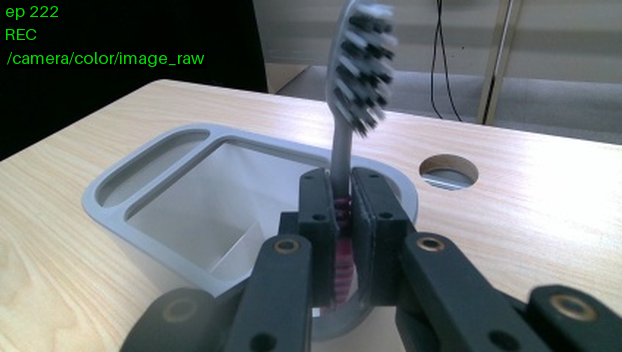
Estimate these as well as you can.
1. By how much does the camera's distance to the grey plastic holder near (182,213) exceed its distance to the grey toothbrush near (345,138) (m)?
About 0.090 m.
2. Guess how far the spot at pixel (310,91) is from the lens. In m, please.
About 1.955 m.
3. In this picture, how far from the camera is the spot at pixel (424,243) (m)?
About 0.071 m.
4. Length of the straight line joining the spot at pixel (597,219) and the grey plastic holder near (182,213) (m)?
About 0.282 m.
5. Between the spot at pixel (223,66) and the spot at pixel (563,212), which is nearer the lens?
The spot at pixel (563,212).
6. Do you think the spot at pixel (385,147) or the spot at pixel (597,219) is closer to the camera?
The spot at pixel (597,219).
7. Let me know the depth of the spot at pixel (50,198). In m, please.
About 0.358 m.
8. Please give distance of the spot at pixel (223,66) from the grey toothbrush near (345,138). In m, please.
About 1.517 m.
